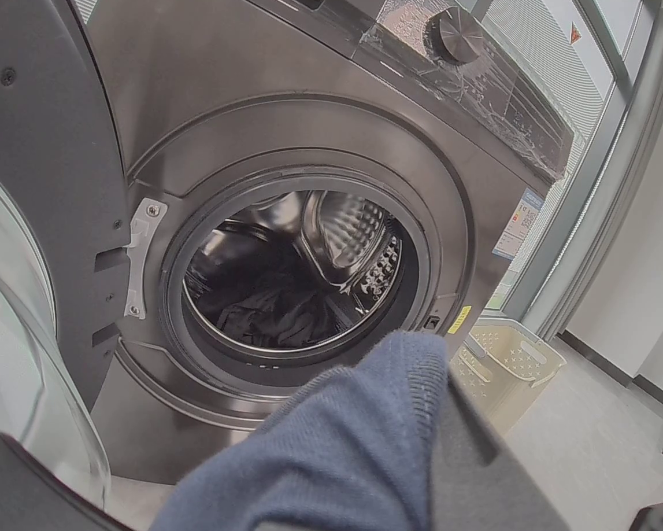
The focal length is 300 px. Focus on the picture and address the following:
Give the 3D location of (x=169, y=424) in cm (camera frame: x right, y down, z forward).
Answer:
(-22.7, 22.1, 39.1)

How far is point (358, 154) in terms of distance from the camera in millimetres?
281

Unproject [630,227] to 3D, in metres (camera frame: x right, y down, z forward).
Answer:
(2.233, -0.162, 1.554)

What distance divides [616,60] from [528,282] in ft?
5.674

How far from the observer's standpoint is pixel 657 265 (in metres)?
1.389

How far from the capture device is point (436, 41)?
21.6cm

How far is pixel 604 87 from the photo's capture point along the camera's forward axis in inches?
49.12

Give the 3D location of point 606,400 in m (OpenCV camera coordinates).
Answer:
(1.546, 0.933, 1.293)

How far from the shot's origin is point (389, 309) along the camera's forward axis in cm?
45.6

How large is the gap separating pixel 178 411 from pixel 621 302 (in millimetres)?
2616

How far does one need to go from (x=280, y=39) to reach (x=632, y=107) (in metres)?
2.515

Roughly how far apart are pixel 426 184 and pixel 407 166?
3.5cm

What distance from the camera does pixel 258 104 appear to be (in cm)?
23.1

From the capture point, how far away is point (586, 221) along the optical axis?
154.3 centimetres

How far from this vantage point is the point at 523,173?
338mm

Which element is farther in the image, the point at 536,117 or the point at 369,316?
the point at 369,316

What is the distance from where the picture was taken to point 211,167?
25.5cm

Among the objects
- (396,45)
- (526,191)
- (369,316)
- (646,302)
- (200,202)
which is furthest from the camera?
(646,302)

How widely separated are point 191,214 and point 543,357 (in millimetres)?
1057

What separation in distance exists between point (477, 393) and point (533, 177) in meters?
0.568

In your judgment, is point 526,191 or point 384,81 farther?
point 526,191

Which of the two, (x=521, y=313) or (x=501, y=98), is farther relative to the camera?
(x=521, y=313)

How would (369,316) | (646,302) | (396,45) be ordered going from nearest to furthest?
(396,45)
(369,316)
(646,302)
